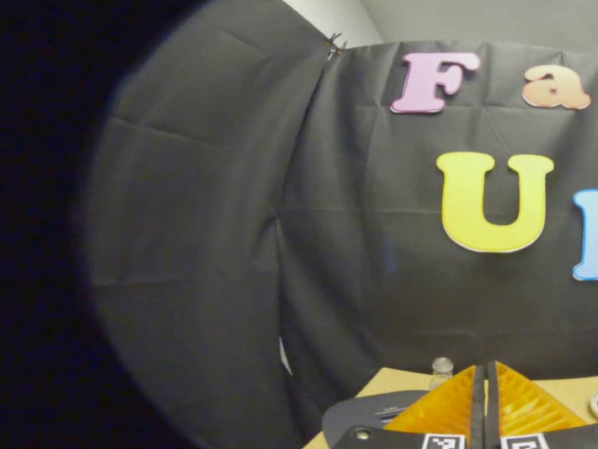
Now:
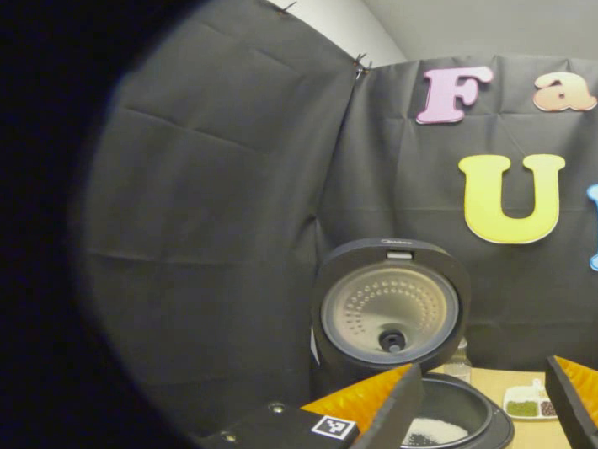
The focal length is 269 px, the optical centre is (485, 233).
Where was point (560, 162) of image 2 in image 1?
[548, 164]
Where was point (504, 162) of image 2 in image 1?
[488, 161]
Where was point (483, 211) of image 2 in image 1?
[463, 215]
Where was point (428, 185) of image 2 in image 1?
[401, 184]
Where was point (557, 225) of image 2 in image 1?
[541, 233]
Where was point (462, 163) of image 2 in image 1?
[441, 161]
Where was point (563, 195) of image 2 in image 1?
[549, 201]
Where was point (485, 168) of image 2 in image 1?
[466, 168]
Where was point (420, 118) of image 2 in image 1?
[395, 106]
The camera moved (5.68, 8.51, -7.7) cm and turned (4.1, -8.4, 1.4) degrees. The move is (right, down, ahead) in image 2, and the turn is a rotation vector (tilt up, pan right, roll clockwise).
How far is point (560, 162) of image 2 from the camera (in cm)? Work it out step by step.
Same point in image 1: (548, 164)
Lens distortion: too large to triangulate
Depth ≈ 92.9 cm
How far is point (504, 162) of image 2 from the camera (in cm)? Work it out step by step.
Same point in image 1: (488, 161)
Lens distortion: too large to triangulate
Depth ≈ 95.0 cm
